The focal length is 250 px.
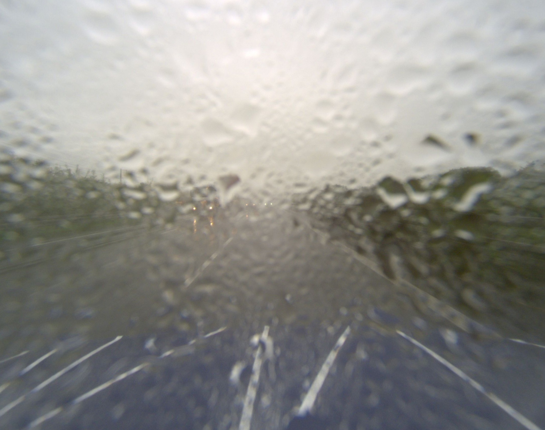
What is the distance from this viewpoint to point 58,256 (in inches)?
304

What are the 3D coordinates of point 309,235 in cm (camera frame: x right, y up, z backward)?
(172, -90, -1144)

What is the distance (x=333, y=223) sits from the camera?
51.9 feet

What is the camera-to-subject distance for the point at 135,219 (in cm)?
2233

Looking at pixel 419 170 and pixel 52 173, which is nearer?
pixel 419 170

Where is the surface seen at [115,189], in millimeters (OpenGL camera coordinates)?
(-19479, 3152, -29980)

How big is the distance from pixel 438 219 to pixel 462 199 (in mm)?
706

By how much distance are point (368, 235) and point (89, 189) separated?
26249 millimetres

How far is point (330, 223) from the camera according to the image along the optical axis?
52.1 feet

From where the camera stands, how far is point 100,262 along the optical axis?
687cm

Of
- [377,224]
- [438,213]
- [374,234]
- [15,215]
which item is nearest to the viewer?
[438,213]

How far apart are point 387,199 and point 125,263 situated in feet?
209

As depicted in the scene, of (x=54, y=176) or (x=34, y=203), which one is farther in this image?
(x=54, y=176)

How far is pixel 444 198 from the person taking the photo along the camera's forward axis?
6399mm

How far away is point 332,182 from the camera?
2905 mm

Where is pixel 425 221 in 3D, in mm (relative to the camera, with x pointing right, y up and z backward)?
(4071, -160, -6643)

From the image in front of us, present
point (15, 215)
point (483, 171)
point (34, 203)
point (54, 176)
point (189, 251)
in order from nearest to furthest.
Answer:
1. point (189, 251)
2. point (15, 215)
3. point (34, 203)
4. point (54, 176)
5. point (483, 171)

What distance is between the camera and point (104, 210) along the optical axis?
22.4 m

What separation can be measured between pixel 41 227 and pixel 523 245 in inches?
760

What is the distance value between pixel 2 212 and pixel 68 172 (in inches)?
519

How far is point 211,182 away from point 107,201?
10898 millimetres

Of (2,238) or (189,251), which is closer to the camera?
(189,251)

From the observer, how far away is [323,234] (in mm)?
11509
